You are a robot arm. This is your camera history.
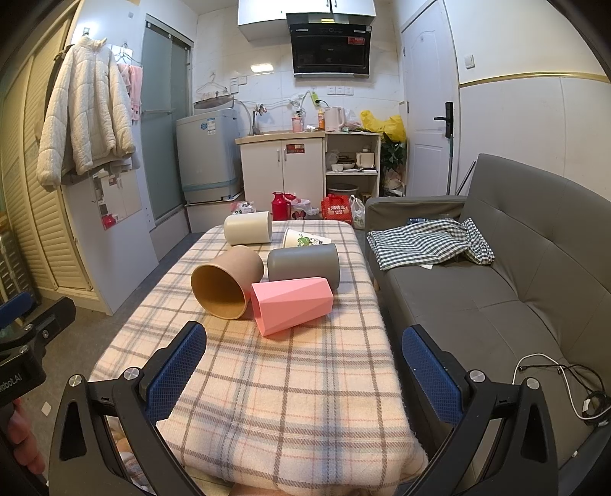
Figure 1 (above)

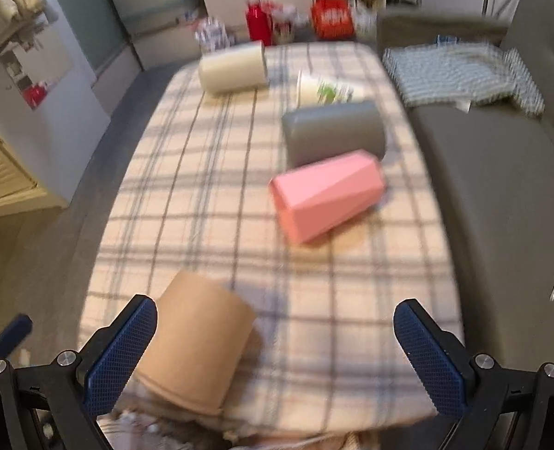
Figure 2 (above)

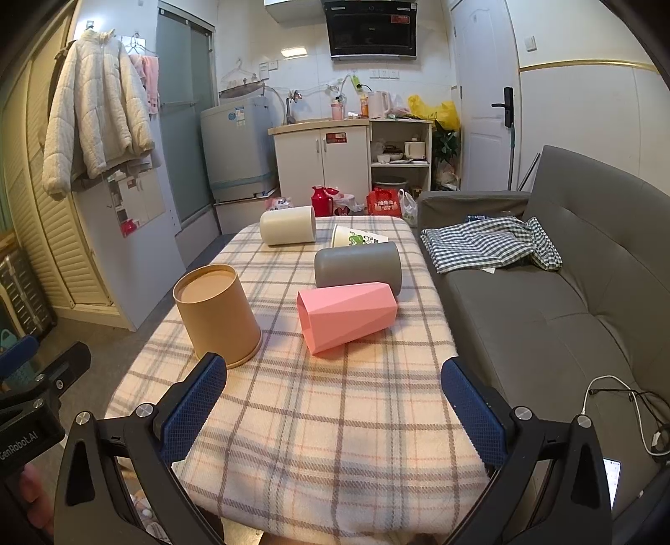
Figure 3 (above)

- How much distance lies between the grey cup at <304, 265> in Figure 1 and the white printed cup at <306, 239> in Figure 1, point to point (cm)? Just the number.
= 8.2
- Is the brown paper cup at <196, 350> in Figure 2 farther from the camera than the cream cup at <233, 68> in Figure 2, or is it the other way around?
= cream cup
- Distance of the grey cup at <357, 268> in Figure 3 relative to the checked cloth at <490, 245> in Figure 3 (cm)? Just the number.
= 70.1
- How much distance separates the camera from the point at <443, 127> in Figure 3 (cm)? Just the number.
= 162.5
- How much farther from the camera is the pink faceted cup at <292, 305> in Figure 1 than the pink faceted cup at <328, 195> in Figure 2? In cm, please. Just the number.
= 3.9
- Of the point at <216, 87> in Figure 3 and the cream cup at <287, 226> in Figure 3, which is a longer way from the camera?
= point at <216, 87> in Figure 3
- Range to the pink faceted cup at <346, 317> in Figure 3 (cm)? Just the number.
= 24.4
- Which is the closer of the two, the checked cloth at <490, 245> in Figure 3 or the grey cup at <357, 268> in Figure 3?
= grey cup
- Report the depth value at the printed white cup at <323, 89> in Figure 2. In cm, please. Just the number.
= 29.8
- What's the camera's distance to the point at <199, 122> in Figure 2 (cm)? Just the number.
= 39.0
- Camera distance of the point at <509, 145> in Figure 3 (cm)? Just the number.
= 108.0
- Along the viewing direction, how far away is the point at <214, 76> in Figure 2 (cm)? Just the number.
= 37.9
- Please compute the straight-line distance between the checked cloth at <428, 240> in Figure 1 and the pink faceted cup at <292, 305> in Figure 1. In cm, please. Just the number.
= 78.0
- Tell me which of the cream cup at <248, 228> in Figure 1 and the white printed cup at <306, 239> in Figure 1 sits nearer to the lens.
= white printed cup
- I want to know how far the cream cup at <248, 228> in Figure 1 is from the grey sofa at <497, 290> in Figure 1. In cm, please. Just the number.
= 81.2
